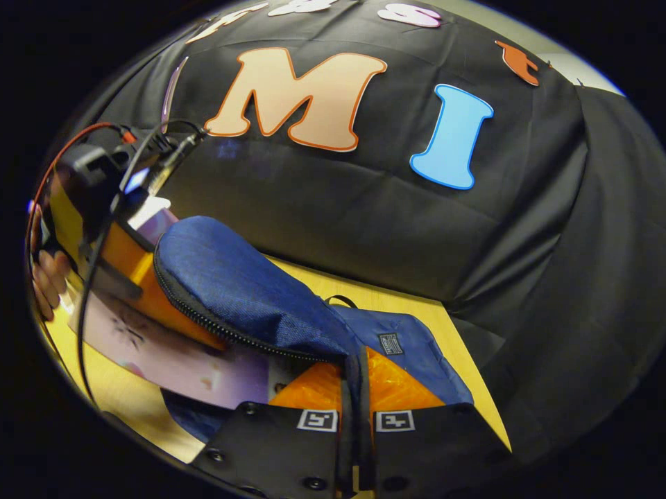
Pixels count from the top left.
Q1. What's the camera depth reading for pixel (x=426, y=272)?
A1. That's 21.2 in.

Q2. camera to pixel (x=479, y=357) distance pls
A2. Pixel (x=479, y=357) sits about 24.0 in away.

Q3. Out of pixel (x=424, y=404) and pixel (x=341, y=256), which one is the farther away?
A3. Pixel (x=341, y=256) sits farther back.

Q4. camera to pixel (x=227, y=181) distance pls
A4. The camera is 19.1 in from pixel (x=227, y=181).

